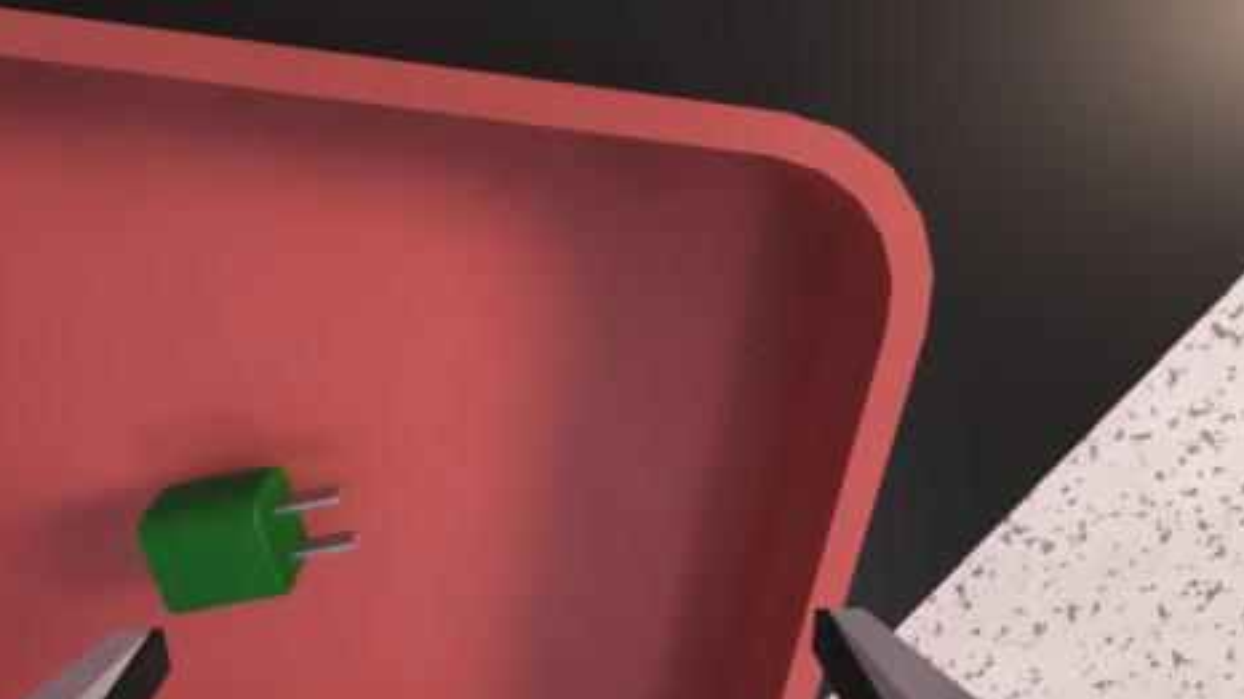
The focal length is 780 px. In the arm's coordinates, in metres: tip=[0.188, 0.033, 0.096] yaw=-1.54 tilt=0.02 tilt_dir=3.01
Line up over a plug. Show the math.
Plug: pixel (233, 537)
Going straight down, the gripper lands at: (503, 426)
Offset right in the picture ≈ -0.060 m
Offset up in the picture ≈ -0.015 m
Picture right, in the arm's axes = (cos(yaw), sin(yaw)) = (cos(-1.54), sin(-1.54)) = (0.031, -1.000)
Picture up, in the arm's axes = (-sin(yaw), cos(yaw)) = (1.000, 0.031)
Move = offset right × picture right + offset up × picture up = -0.060 × (0.031, -1.000) + (-0.015) × (1.000, 0.031) = (-0.017, 0.060) m
Target = tip + move = (0.188, 0.033) + (-0.017, 0.060) = (0.171, 0.093) m
Distance to move = √((-0.017)² + 0.060²) = 0.062 m
Lined up before moving (within 0.02 m)? 0.062 ≥ 0.02, so no
